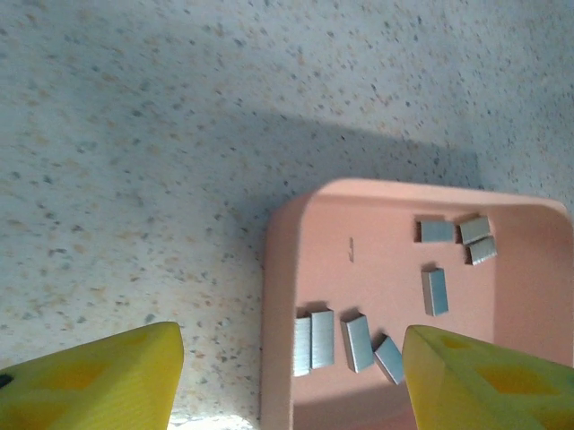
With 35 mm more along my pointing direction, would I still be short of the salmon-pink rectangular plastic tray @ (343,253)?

yep

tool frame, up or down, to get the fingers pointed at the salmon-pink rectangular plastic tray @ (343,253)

down

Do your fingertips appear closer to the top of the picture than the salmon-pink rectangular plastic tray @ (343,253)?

nope

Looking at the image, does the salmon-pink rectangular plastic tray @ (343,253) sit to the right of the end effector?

yep

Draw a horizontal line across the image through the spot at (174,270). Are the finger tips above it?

nope

